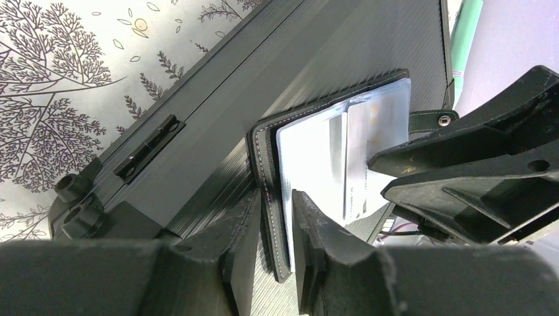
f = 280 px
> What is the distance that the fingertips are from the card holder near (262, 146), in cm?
I estimate 2.9 centimetres.
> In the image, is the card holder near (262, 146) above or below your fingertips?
In the image, the card holder near (262, 146) is above the fingertips.
